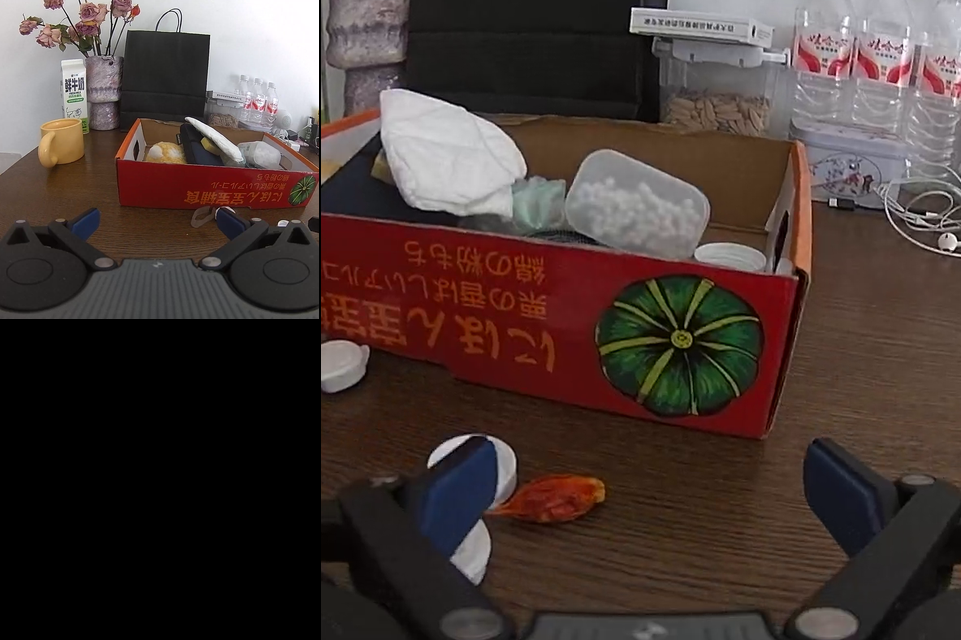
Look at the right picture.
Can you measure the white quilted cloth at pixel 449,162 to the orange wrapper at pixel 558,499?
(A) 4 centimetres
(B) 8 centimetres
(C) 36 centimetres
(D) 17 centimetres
(D) 17 centimetres

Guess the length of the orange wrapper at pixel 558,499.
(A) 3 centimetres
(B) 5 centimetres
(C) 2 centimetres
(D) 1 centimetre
(A) 3 centimetres

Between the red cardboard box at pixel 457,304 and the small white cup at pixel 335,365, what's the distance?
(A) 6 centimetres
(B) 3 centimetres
(A) 6 centimetres

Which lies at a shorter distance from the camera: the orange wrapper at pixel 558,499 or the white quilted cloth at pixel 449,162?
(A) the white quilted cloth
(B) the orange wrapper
(B) the orange wrapper

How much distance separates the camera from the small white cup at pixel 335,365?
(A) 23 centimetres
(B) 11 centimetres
(A) 23 centimetres

